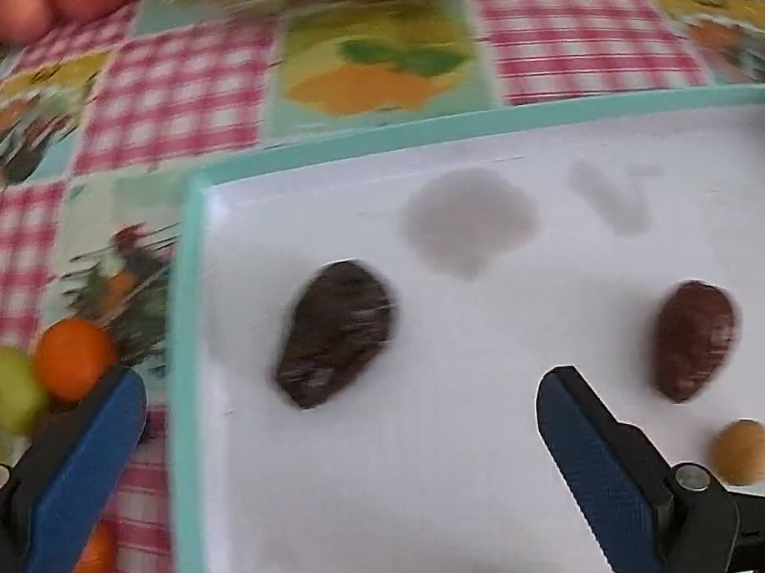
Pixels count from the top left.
Prompt: Does a 0.5 inches opening suffice to grasp the dark brown wrinkled avocado at x=342, y=321 across its width?
Response: nope

Prompt: What is the true length of the dark brown wrinkled avocado at x=342, y=321, not its size in pixels in inches? Leave out the unit.
Response: 2.0

